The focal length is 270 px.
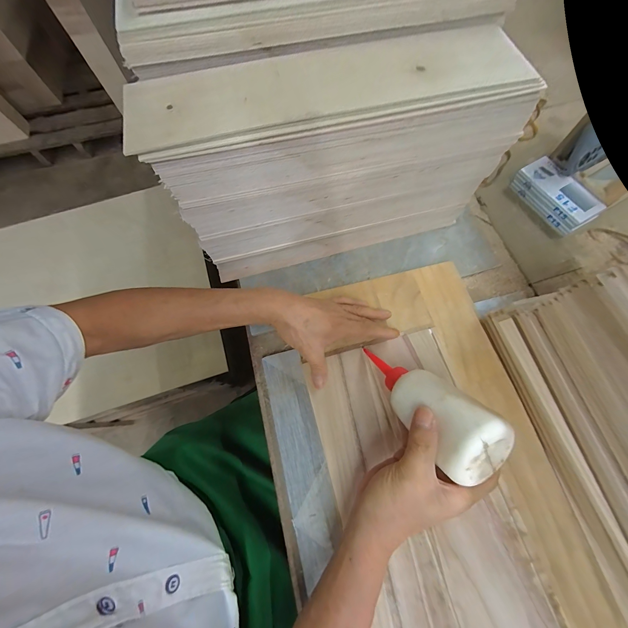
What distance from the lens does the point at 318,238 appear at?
38.7cm

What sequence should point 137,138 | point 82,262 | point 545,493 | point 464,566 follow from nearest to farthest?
1. point 137,138
2. point 464,566
3. point 545,493
4. point 82,262

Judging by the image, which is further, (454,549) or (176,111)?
(454,549)

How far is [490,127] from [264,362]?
1.234ft

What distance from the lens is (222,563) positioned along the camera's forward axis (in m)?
0.262

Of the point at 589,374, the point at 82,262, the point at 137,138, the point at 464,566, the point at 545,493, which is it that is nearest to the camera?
the point at 137,138

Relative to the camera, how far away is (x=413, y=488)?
8.44 inches

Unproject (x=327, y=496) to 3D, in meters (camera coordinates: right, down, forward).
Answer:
(0.016, 0.216, 0.321)

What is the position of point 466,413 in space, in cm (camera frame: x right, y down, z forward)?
(12.0, 7.8, 21.4)

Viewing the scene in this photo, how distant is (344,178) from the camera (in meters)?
0.299

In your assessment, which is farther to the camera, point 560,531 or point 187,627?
point 560,531

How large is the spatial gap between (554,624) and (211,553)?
1.121ft

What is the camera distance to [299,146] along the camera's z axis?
25.5cm

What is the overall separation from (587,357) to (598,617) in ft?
0.909

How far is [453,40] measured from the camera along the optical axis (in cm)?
27.0

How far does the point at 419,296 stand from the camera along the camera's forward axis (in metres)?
0.395

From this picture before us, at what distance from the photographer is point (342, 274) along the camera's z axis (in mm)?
419

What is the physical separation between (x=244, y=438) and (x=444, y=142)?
46.6cm

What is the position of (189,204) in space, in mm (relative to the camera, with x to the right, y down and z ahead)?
(-128, -113, 280)

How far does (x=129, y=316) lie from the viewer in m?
0.292

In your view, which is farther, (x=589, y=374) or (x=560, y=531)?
(x=560, y=531)

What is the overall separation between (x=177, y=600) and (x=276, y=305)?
0.278 metres

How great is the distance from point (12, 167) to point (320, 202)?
6.722 ft
